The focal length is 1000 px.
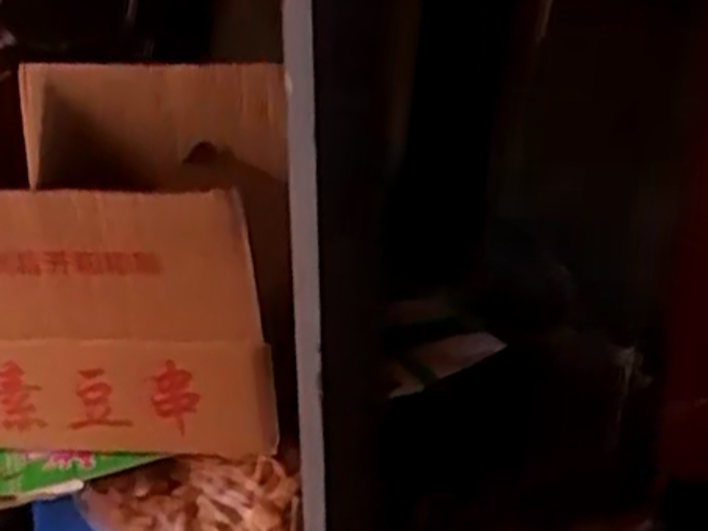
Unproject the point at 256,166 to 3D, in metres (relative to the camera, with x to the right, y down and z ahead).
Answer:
(-0.092, -0.093, 0.942)

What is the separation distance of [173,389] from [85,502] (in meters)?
0.133

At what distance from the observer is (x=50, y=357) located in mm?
735

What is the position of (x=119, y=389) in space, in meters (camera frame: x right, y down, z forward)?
(-0.175, 0.092, 0.742)

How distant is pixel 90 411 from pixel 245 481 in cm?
13.2

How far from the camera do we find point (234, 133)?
92.7 centimetres

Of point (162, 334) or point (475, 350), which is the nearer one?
point (162, 334)

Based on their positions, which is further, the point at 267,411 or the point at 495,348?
the point at 495,348

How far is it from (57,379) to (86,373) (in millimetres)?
25

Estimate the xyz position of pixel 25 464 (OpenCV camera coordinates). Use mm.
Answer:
(-257, 156, 776)

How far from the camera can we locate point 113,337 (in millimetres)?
719

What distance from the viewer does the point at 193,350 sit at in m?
0.712

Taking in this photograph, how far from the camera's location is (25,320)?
0.723 m

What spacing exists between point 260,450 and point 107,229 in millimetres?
214

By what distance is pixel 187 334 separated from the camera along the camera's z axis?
0.706 meters

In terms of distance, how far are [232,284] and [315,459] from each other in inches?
5.53

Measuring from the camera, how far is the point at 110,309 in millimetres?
708

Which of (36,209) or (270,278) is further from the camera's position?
(270,278)

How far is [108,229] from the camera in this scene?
2.196 feet

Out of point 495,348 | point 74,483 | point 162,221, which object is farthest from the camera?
point 495,348

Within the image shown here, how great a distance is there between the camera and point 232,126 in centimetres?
92.3

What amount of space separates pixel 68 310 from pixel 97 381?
6.1 cm

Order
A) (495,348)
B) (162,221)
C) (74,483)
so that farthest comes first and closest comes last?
(495,348) > (74,483) > (162,221)
